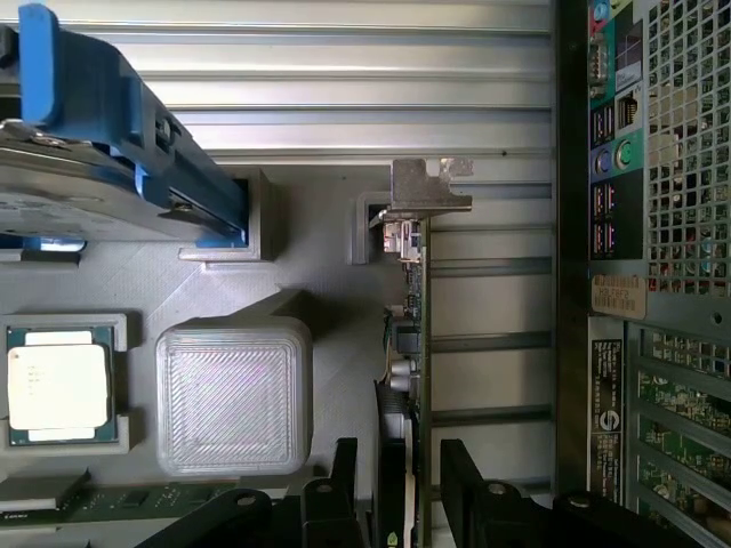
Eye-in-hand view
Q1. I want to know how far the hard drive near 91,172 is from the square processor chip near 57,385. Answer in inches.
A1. 6.2

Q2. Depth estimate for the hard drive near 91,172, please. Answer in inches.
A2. 3.5

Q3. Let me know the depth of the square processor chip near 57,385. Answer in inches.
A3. 7.9

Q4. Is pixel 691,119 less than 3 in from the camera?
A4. Nope.

